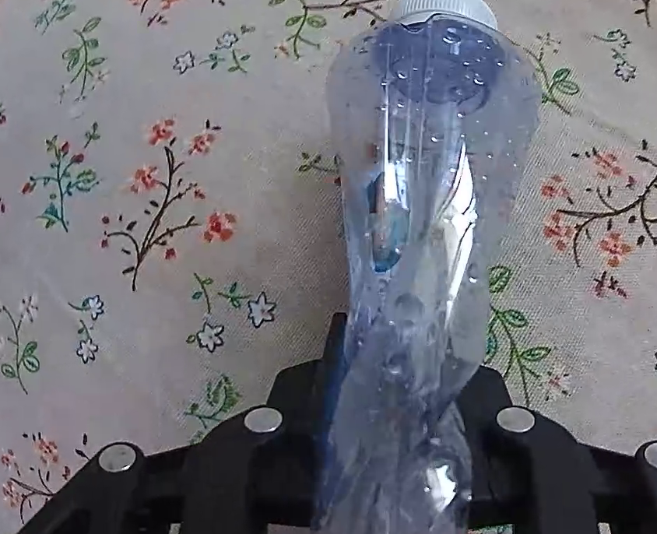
- Please report how much more distance separates the camera from the spot at (179,378) than from the spot at (433,430). Answer in mm. Number only.
= 68
- Compute the norm of the vector from the spot at (84,426) to the spot at (179,378). Answer in mm. Number only.
= 42
- is the spot at (561,265) further away than 70 mm from cam
Reply YES or NO.
= YES
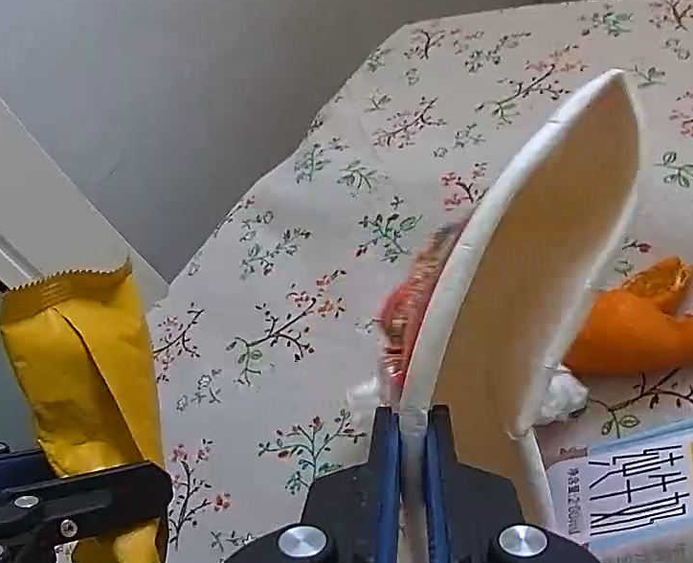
- Compute the norm of the vector from the spot at (71,233) to the spot at (125,339). Answer in mm. Number only.
= 219
- is the spot at (622,545) further away than 60 mm from cam
Reply YES or NO.
= YES
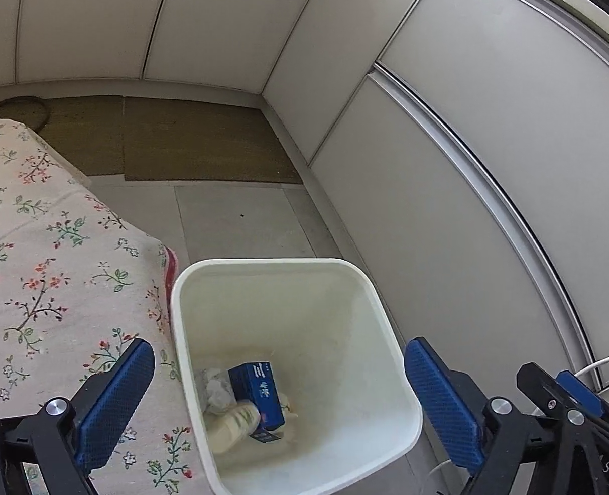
- Compute the norm of the vector from the spot at (386,293) to the spot at (414,87). Answer in mm. Number only.
= 410
- is the spot at (414,87) further away than 700 mm from cam
Reply YES or NO.
= NO
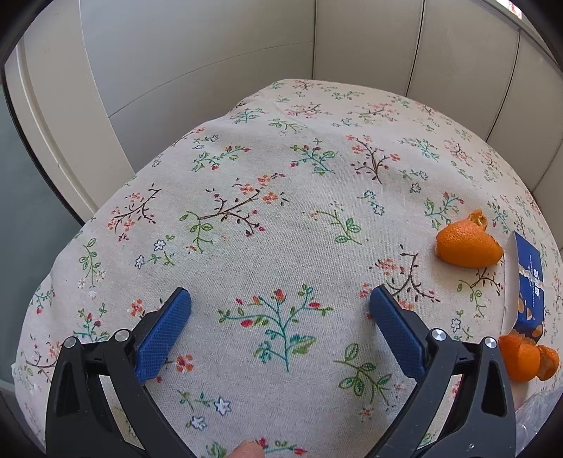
- Compute the norm of the vector from the spot at (159,98) to the spot at (429,195). Answer in mm. Number only.
= 402
- is the spot at (125,254) further away than 93 mm from cam
Reply YES or NO.
= YES
